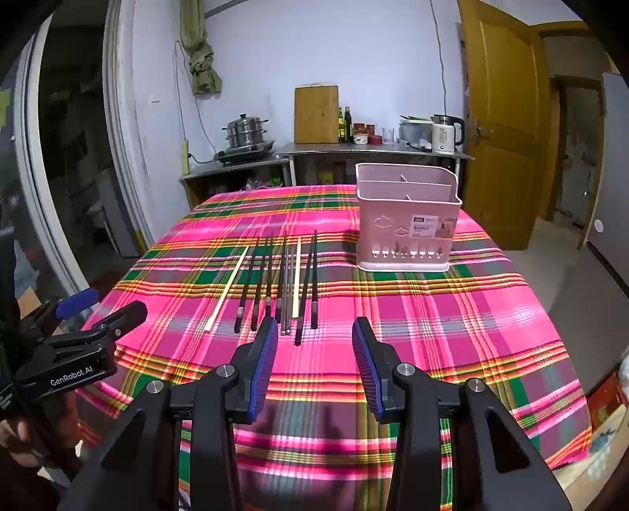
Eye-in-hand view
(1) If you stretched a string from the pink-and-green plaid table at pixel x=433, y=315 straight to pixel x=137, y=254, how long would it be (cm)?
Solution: 219.0 cm.
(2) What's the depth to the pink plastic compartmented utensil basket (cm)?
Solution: 30.3 cm.
